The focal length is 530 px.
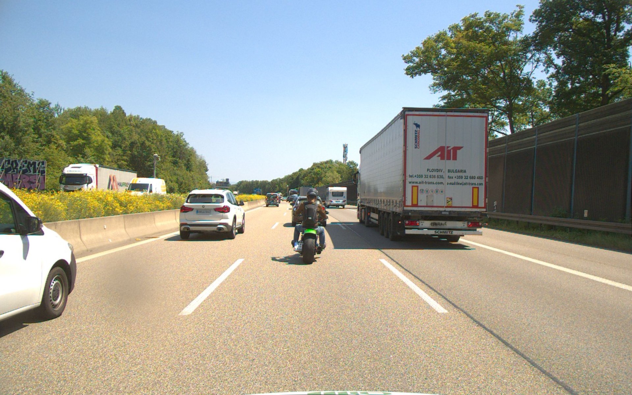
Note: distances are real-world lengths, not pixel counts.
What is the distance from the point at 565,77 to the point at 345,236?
42.3 meters

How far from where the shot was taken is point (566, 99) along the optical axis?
50716 millimetres

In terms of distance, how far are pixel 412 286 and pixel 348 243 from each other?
26.8 feet

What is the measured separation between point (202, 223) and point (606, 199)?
15375mm

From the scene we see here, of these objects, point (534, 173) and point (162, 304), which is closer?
point (162, 304)

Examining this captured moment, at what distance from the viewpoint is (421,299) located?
7936mm

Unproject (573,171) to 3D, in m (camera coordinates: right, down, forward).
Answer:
(11.13, -0.98, 23.41)

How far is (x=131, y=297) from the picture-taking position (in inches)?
312

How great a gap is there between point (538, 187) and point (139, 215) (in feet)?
62.6

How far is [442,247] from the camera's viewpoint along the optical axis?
16136mm

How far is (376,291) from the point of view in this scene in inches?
339

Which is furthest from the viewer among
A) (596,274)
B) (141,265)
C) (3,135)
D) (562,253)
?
(3,135)

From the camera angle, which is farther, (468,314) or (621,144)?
(621,144)

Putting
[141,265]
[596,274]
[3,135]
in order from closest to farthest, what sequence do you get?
1. [596,274]
2. [141,265]
3. [3,135]

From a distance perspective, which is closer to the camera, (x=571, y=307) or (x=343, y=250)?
(x=571, y=307)

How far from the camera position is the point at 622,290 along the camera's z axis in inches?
348

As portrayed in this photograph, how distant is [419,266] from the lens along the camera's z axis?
458 inches

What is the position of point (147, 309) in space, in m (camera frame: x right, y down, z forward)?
(-2.32, 1.47, 7.11)

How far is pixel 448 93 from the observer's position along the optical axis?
63190mm

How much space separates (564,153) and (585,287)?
1677 centimetres

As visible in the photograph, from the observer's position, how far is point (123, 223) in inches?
680

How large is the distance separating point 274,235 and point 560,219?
37.8 ft

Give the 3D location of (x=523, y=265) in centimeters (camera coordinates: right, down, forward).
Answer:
(456, 152, 1197)
